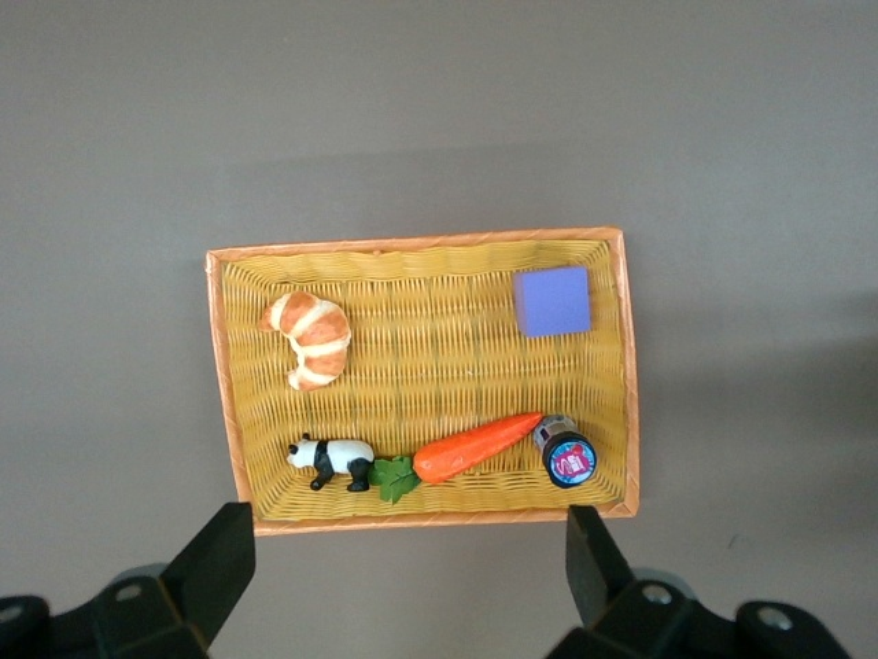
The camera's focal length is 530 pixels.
Suppose the robot's fingers can barely span the basket near (443,364). Would they span the purple block near (553,305)?
A. no
B. yes
B. yes
If each were laid down on its own shelf, which would need the shorter shelf, the purple block near (553,305) or the basket near (443,364)?
A. the purple block
B. the basket
A. the purple block
